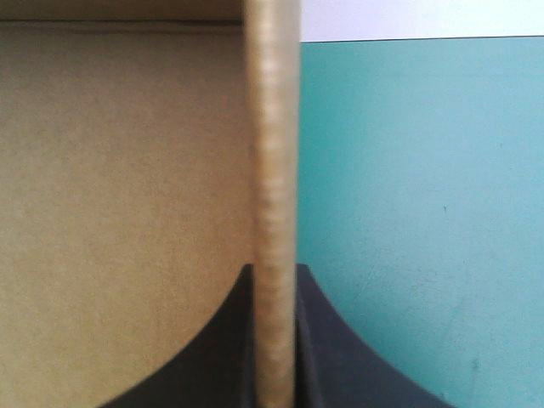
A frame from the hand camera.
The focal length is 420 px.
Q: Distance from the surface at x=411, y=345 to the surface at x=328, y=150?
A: 22.3 cm
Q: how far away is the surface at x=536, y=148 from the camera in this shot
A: 41.3 cm
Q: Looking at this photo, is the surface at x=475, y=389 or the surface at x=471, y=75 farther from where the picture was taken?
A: the surface at x=471, y=75
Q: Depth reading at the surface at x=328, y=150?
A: 49.0 cm
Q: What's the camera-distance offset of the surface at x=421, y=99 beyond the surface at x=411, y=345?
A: 8.7 cm
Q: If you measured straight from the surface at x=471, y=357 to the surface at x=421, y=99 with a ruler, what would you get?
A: 26.8 cm
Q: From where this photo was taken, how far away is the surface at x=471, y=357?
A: 36.8 cm
